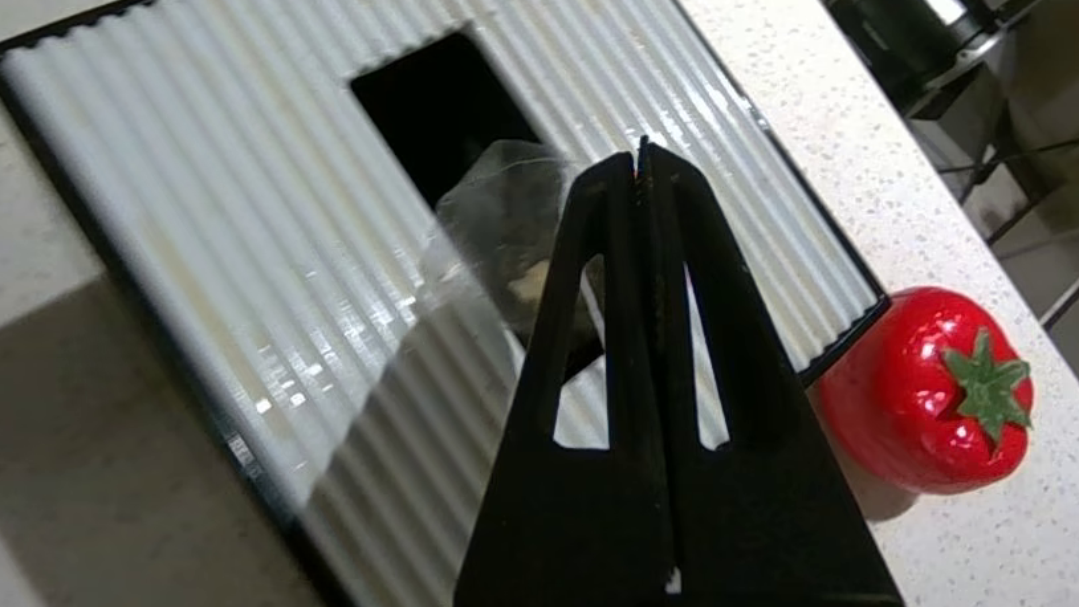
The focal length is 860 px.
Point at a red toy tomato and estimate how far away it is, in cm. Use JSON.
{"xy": [929, 394], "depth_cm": 30.2}
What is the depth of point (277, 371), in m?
0.138
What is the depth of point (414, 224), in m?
0.155
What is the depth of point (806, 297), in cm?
18.3
